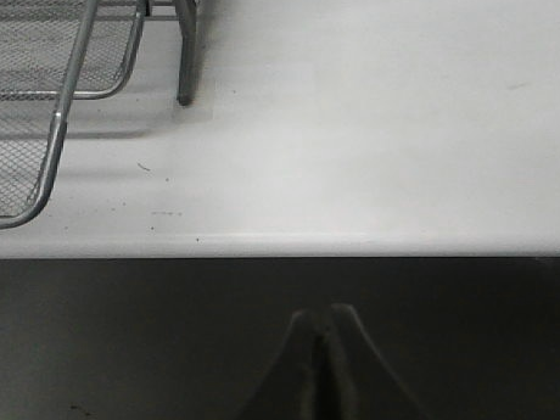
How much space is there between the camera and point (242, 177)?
1.374 feet

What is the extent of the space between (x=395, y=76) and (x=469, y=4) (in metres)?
0.096

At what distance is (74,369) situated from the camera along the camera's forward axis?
3.491ft

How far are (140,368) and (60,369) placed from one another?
5.59 inches

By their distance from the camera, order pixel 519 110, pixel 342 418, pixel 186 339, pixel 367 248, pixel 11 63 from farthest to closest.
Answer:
pixel 186 339, pixel 11 63, pixel 519 110, pixel 367 248, pixel 342 418

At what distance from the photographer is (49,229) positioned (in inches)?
16.40

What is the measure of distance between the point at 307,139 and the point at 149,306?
60.7 cm

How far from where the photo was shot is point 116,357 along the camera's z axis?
104.8 cm

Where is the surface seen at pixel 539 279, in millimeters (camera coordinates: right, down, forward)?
(432, 115, 980)

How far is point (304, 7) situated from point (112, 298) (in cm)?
61.8

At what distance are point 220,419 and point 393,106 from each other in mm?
723

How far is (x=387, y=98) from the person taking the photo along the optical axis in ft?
1.434

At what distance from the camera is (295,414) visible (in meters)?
0.078

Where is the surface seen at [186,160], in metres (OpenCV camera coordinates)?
(-0.066, -0.036, 0.431)

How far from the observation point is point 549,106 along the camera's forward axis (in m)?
0.417

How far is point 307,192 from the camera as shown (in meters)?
0.407

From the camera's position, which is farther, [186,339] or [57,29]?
[186,339]

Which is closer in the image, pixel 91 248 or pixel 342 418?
pixel 342 418

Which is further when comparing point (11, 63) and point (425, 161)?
point (11, 63)

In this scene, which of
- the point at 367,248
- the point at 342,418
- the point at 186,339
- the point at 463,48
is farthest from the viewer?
the point at 186,339

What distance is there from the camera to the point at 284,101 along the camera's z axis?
1.463 ft

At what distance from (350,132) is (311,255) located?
0.096 meters

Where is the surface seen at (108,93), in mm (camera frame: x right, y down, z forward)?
(-114, -78, 408)
